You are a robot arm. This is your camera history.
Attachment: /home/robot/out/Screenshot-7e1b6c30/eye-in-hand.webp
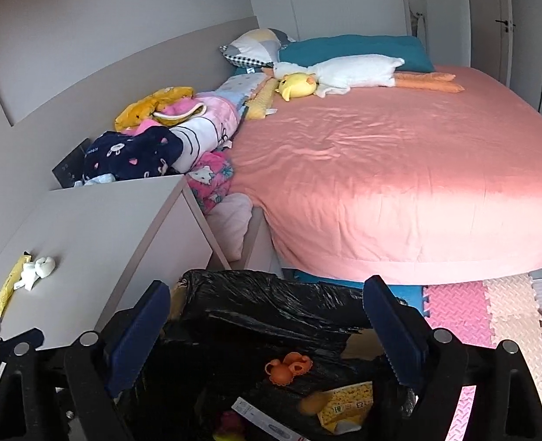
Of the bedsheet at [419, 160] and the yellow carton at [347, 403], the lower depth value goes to the yellow carton.
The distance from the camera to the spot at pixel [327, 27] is 2137 mm.
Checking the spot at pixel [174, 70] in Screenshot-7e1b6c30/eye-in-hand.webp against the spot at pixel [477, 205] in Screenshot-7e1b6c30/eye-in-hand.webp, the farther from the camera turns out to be the spot at pixel [174, 70] in Screenshot-7e1b6c30/eye-in-hand.webp.
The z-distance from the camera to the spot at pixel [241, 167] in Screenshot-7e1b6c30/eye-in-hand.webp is 891 mm.
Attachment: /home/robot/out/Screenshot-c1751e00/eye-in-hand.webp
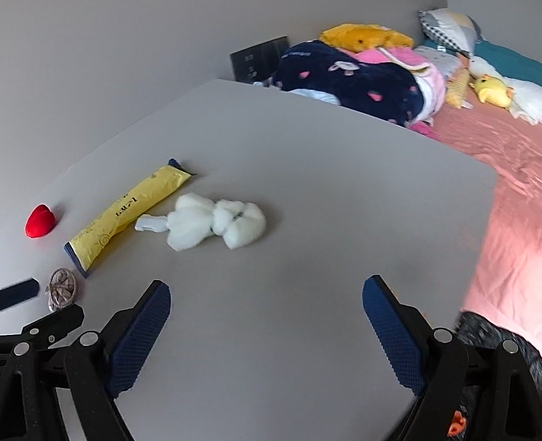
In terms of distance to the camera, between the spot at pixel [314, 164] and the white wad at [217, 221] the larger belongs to the spot at pixel [314, 164].
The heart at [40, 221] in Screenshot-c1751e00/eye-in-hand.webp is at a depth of 232 mm.
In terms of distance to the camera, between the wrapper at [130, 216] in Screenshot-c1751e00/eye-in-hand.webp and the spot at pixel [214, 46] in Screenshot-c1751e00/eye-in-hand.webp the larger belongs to the spot at pixel [214, 46] in Screenshot-c1751e00/eye-in-hand.webp.
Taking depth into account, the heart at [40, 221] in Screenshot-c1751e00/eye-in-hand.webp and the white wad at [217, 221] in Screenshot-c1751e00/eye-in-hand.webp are 240 mm apart.
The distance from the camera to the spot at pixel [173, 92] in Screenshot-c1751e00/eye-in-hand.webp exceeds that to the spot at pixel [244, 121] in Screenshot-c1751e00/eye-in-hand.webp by 94 mm.
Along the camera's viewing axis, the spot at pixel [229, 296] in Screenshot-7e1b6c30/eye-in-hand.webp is 375 mm out.
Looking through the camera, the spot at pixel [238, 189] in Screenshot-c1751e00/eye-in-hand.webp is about 242 mm away.
